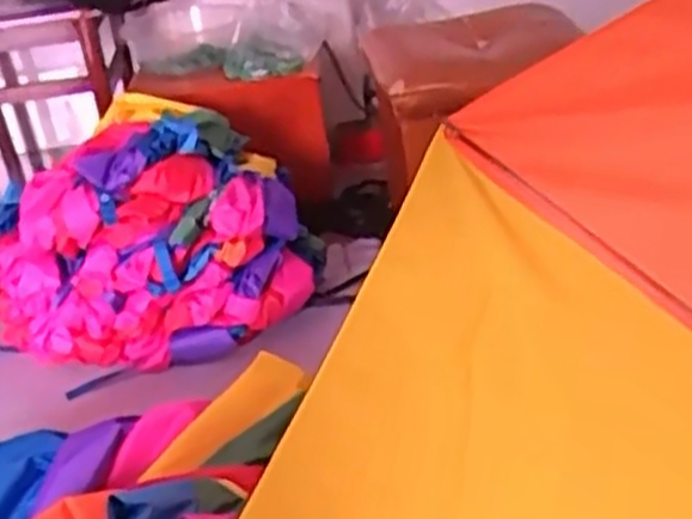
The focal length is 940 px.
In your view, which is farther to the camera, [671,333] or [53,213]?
[53,213]

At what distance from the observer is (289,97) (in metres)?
1.532

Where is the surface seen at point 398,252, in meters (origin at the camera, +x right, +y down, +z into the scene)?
(0.020, -0.003, 0.363)

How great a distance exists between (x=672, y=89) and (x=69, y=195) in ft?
3.495

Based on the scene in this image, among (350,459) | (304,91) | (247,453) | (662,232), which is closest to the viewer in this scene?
(350,459)

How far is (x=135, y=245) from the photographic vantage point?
1261mm

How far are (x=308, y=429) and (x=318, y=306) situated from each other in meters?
1.082

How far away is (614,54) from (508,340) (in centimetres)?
12.9

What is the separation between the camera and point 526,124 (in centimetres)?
38.4

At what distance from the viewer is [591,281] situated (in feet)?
1.187

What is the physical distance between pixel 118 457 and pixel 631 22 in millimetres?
803

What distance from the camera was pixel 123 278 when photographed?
4.211 ft

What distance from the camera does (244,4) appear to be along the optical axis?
1.569m

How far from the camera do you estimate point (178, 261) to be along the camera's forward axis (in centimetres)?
127.0

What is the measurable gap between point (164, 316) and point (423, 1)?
890mm

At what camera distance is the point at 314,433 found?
33.3 cm

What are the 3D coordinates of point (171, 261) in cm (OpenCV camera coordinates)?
(-23.5, 0.2, 127.0)

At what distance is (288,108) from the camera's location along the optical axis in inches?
61.07

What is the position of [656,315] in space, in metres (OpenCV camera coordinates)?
(0.121, 0.022, 0.360)

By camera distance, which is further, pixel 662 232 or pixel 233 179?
pixel 233 179

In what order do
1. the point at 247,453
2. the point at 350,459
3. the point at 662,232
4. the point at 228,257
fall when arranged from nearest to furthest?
the point at 350,459, the point at 662,232, the point at 247,453, the point at 228,257

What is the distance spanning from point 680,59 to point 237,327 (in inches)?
39.08

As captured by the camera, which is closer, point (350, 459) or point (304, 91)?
point (350, 459)
